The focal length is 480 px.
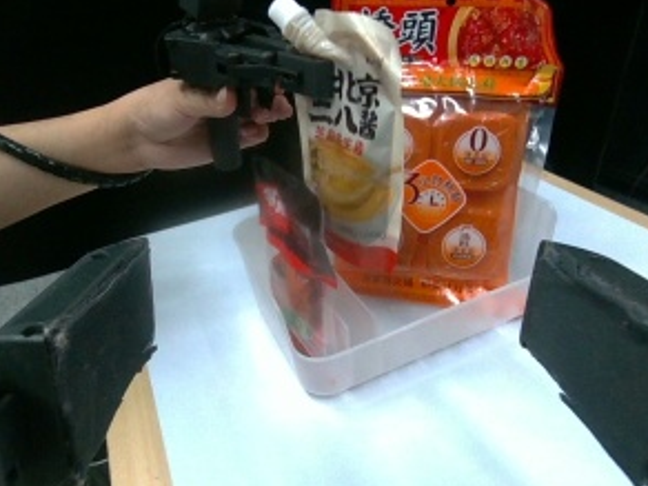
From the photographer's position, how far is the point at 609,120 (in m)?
1.491

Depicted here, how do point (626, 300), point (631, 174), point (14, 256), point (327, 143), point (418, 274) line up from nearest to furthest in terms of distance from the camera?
point (626, 300) → point (327, 143) → point (418, 274) → point (14, 256) → point (631, 174)

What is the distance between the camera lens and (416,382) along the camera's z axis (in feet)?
1.205

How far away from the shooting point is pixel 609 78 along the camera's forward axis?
1.436m

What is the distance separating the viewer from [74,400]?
6.4 centimetres

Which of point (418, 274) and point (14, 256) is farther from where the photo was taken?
point (14, 256)

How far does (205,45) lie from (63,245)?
1.352 metres

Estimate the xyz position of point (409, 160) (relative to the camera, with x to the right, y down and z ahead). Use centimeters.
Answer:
(7.0, -6.9, 40.9)

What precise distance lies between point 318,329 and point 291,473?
0.096 metres

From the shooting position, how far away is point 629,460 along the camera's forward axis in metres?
0.068

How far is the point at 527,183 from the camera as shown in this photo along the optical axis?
1.339 feet

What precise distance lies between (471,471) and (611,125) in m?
1.492

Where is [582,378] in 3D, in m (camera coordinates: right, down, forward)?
(0.039, 0.021, 0.076)

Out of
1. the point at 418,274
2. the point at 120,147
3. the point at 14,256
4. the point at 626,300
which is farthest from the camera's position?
the point at 14,256

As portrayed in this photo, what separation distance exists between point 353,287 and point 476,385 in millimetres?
136

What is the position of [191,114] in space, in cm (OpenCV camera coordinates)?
(-9.9, -9.6, 35.4)

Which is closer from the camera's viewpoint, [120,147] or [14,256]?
[120,147]

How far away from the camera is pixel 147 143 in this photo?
1.272 ft

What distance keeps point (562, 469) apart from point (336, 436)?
14.1cm

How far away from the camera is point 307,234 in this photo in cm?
32.6

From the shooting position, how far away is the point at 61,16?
2.796 feet

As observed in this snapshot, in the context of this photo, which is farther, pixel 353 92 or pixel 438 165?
pixel 438 165

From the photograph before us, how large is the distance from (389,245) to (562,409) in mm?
164
